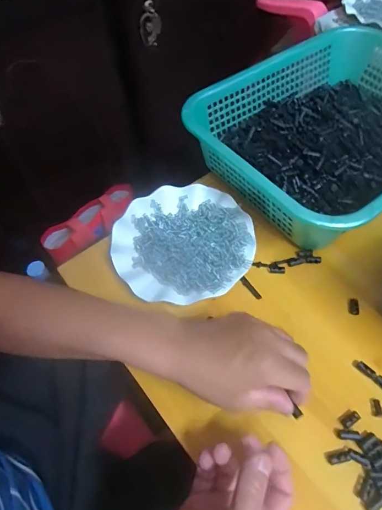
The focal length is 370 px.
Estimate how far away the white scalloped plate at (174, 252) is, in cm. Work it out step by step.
Opposite edges: (109, 246), (256, 246)
Real size ≈ 19.3 cm
Size in pixels = 256 − 109 = 147 px
Depth = focal length × real size ÷ size in pixels = 370 × 19.3 ÷ 147 = 48.6 cm
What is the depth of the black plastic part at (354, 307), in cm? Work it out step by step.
Opposite edges: (353, 298), (353, 315)
Real size ≈ 2.1 cm
Size in pixels = 315 − 298 = 17 px
Depth = focal length × real size ÷ size in pixels = 370 × 2.1 ÷ 17 = 45.7 cm
